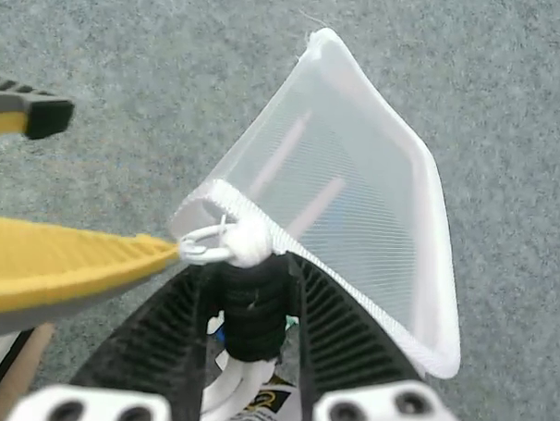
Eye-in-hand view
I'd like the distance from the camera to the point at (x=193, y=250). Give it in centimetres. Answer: 11.8cm
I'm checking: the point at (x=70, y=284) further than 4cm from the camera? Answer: yep
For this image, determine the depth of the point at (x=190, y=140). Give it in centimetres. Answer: 27.8cm
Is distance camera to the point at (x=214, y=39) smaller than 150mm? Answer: nope
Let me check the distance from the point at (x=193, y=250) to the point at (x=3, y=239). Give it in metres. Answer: 0.046m
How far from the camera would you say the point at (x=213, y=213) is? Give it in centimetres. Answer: 12.8cm
